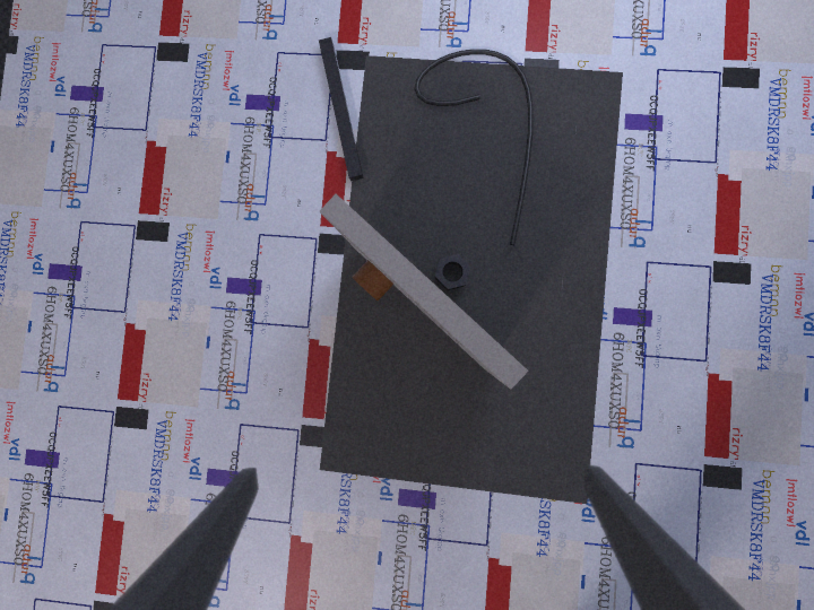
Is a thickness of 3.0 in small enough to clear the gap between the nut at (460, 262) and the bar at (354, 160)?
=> Yep
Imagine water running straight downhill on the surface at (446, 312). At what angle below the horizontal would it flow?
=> About 0°
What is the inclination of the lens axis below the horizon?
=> About 85°
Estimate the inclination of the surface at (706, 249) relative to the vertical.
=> About 90°
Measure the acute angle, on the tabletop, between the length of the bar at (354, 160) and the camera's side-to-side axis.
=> About 77°
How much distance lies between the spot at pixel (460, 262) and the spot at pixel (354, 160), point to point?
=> About 7.3 in
